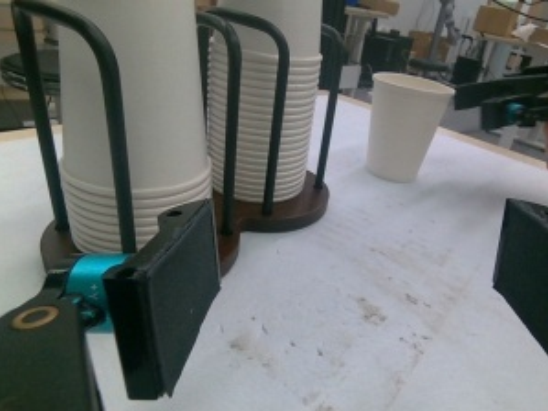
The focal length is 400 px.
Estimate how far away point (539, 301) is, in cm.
8.9
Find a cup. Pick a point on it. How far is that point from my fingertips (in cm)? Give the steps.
Where the fingertips would meet: pixel (356, 246), depth ≈ 11.4 cm
Cup: pixel (405, 125), depth ≈ 36.0 cm
Ahead = object depth − fingertip depth = 36.0 − 11.4 = 24.6 cm
Right of the fingertips ≈ 6.6 cm
Down from the fingertips ≈ -9.3 cm
Straight-line distance = √(ahead² + right² + down²) = √(24.6² + 6.6² + (-9.3)²) = 27.1 cm
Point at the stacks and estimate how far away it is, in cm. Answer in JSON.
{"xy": [142, 120], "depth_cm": 17.6}
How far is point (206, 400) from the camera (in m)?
0.162
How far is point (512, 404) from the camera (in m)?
0.185
